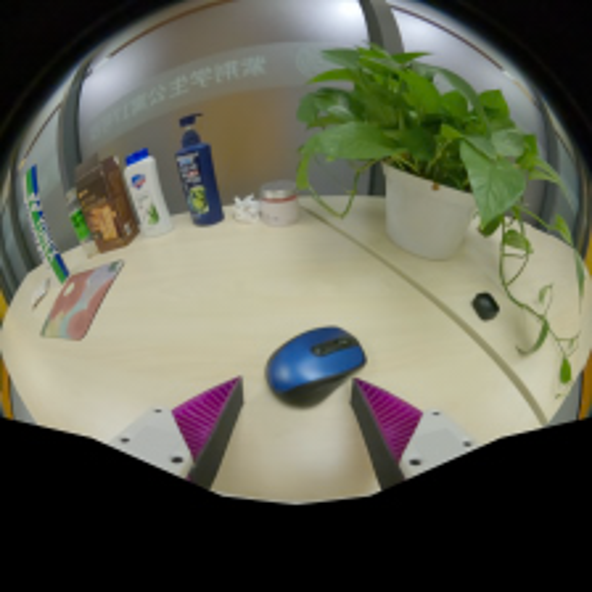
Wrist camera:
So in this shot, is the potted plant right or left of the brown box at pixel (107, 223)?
right

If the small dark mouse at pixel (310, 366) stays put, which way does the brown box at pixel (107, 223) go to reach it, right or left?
right

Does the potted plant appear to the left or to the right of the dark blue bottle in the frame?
right

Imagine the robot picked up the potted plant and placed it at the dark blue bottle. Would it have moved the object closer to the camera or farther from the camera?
farther

